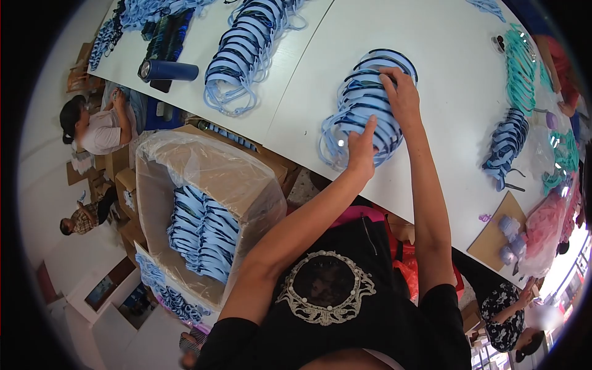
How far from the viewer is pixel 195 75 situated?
1.668 feet

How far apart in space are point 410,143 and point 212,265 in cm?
74.1

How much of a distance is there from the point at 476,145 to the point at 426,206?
17.11 inches

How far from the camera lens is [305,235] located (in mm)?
320

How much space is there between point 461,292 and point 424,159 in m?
1.633

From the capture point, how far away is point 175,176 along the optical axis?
0.334 meters

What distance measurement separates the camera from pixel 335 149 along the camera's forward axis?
529mm

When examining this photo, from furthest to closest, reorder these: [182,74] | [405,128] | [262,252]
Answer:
[182,74], [405,128], [262,252]

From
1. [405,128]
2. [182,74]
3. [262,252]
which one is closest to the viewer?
[262,252]

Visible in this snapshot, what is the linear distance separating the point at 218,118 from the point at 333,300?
62.0 cm

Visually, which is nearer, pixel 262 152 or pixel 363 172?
pixel 363 172

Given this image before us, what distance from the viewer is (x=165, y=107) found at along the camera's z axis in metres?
1.388

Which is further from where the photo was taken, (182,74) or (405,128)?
(182,74)

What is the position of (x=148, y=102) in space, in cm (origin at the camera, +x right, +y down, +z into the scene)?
(-124.3, -65.9, 97.7)

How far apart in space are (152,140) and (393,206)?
706 millimetres

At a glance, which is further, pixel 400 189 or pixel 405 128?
pixel 400 189

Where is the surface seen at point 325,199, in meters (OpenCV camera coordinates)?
(0.030, 0.022, 0.336)

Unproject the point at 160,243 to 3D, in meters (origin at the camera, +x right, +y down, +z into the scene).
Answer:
(-0.627, 0.240, 0.604)

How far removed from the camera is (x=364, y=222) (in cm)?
56.6

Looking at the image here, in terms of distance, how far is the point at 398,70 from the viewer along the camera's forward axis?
320mm

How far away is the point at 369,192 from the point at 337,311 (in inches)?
16.33

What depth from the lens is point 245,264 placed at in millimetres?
299

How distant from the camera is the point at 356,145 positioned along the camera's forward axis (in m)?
0.369
